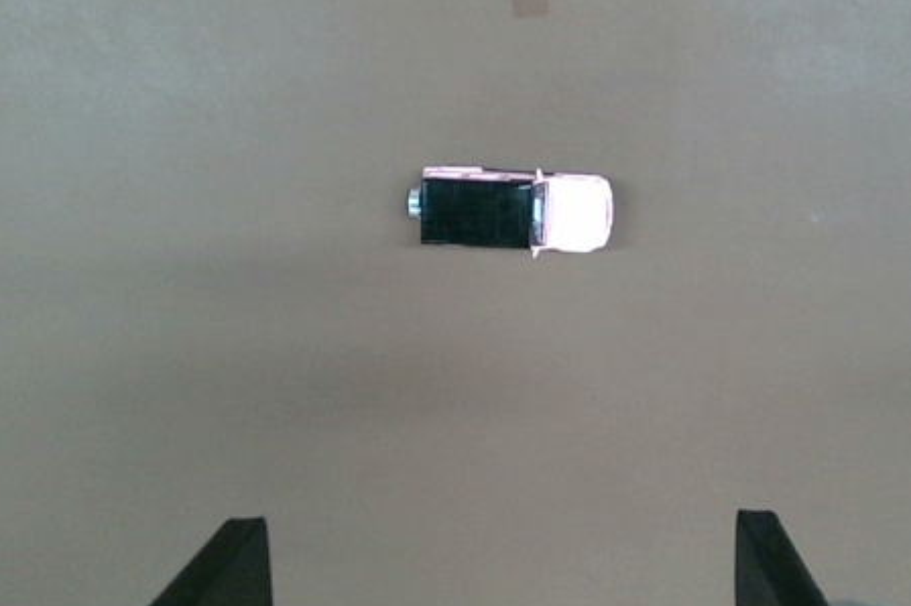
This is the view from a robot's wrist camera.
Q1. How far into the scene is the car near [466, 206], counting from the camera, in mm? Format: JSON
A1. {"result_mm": 503}

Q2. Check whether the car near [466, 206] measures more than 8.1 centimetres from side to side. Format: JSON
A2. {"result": false}

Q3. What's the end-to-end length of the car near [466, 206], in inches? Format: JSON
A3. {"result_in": 5.3}

